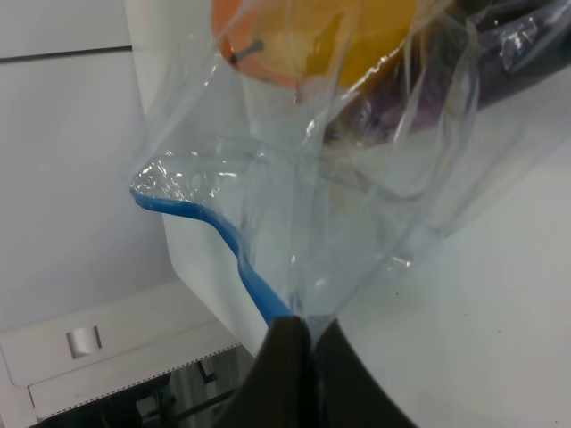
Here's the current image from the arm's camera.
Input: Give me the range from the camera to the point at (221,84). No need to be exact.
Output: That's 18 in.
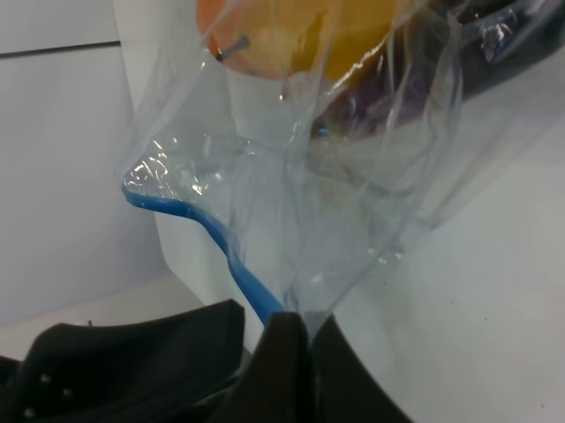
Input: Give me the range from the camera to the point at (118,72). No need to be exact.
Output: That's 28 in.
